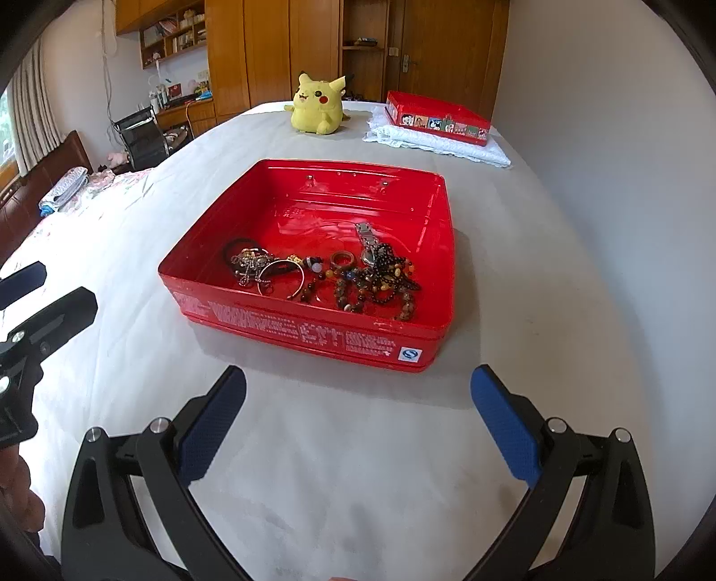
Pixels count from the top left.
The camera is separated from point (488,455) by 0.167 m.
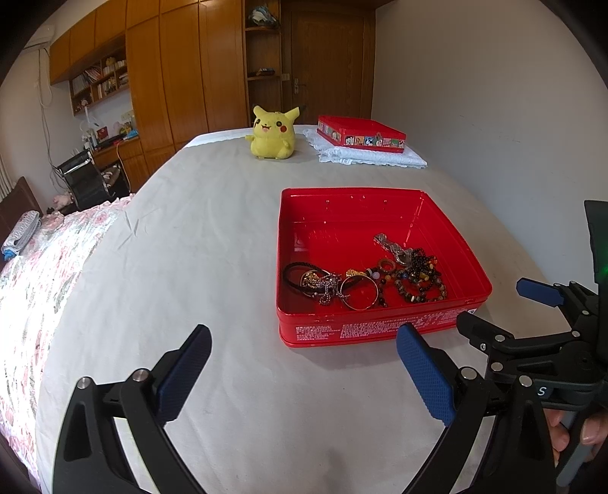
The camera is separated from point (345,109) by 2.245 m.
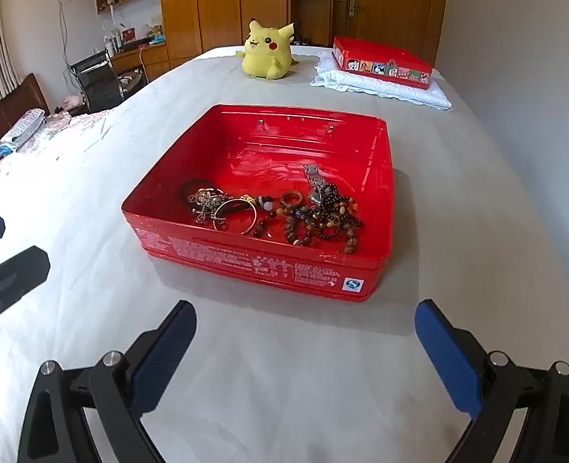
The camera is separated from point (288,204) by 0.296 m.
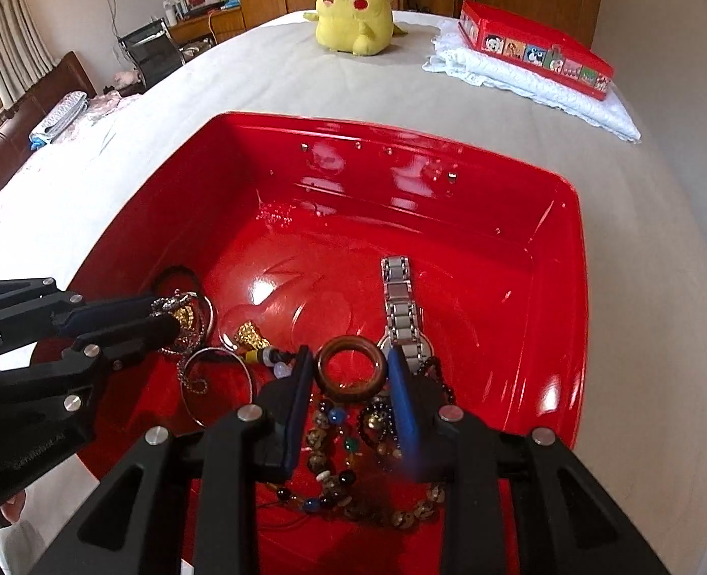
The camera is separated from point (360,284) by 0.188 m.
